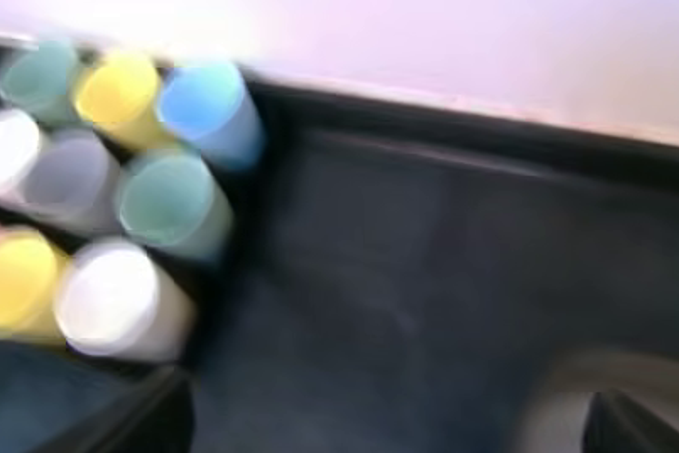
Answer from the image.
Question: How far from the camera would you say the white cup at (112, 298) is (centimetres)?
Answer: 38.6 centimetres

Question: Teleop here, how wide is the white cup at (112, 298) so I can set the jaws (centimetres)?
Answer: 9.3 centimetres

